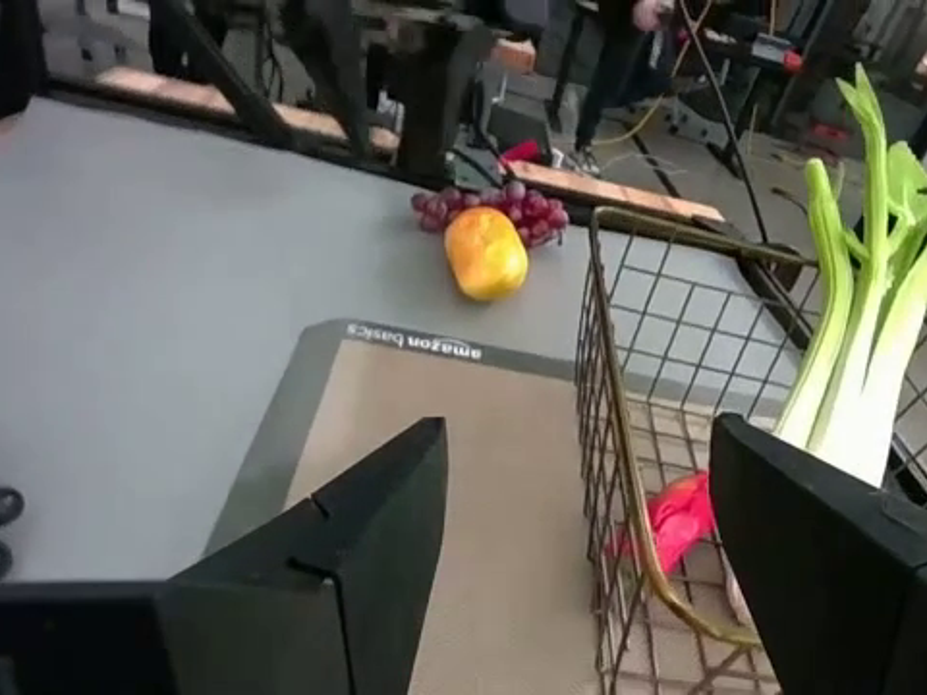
Looking through the camera, which side of the leek at pixel x=875, y=290 does the yellow fruit at pixel x=483, y=253 not sit on, left or right?
right
Trimming the picture strip by strip from its bottom, does the pepper at pixel x=676, y=520 survive longer than the leek at pixel x=875, y=290?
no
If the yellow fruit at pixel x=483, y=253 were mistakenly moved to exactly where the leek at pixel x=875, y=290 is, would it shift to the right or left?
right
A helper must lay a rope straight from the camera to one object. Which requires the longest rope, the yellow fruit at pixel x=483, y=253 or the pepper at pixel x=676, y=520?
the yellow fruit
